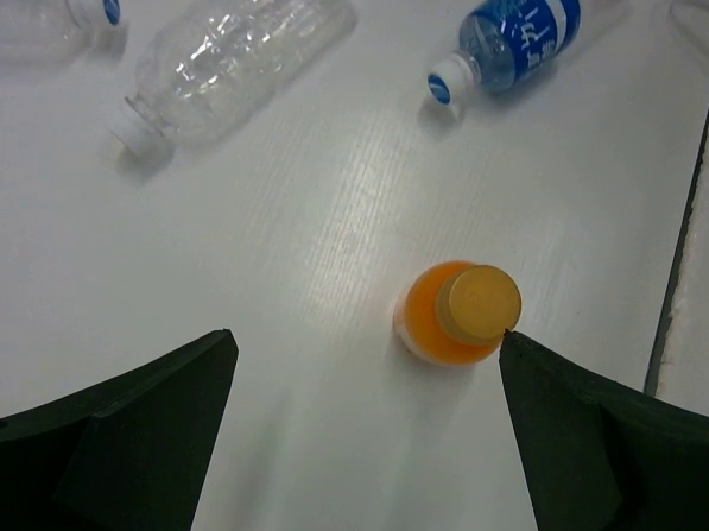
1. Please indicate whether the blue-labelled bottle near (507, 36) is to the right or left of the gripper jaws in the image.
right
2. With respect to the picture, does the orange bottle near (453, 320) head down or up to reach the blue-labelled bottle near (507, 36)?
up
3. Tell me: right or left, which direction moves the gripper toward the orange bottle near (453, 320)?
right
